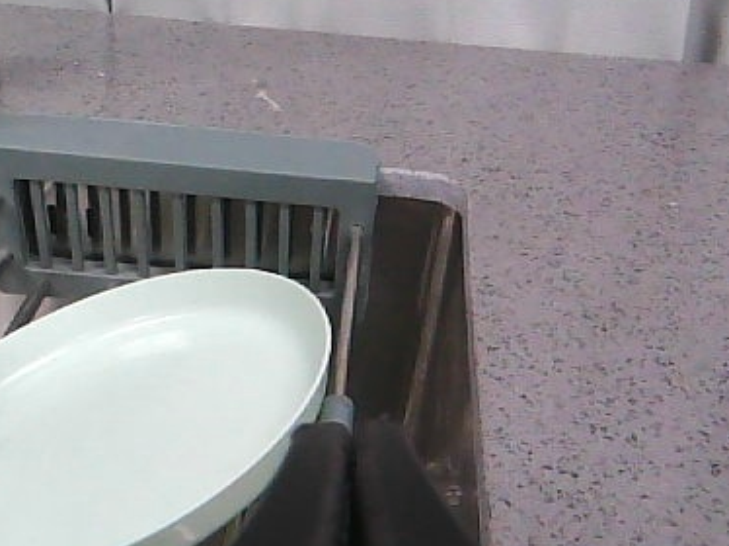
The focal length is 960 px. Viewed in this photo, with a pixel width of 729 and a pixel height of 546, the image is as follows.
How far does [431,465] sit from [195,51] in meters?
0.333

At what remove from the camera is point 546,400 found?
338 mm

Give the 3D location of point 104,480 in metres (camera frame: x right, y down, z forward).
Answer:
(-0.097, 0.078, 0.357)

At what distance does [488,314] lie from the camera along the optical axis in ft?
1.249

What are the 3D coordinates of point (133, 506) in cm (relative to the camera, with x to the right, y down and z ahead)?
(-8.2, 8.3, 34.2)

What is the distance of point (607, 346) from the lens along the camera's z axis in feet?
1.203

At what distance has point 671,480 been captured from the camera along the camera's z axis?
1.009ft

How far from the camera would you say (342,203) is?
0.472 meters

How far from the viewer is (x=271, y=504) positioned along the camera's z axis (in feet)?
0.303

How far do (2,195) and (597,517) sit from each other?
33.4cm

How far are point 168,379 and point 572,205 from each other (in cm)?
20.6

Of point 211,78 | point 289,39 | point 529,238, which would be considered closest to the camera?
point 529,238

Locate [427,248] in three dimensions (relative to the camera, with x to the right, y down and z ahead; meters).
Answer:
(0.032, -0.012, 0.478)

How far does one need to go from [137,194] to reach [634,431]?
0.271 m

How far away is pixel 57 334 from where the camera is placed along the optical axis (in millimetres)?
432

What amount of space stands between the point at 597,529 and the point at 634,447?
41mm

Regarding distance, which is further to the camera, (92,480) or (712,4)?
(712,4)

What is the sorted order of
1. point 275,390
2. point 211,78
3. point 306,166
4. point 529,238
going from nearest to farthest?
point 275,390 → point 529,238 → point 306,166 → point 211,78

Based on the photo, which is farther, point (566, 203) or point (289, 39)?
point (289, 39)

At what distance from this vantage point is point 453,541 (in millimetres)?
87

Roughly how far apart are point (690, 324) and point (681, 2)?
1.019 ft

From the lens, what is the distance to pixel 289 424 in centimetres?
31.7

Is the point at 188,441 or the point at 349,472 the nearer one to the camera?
the point at 349,472
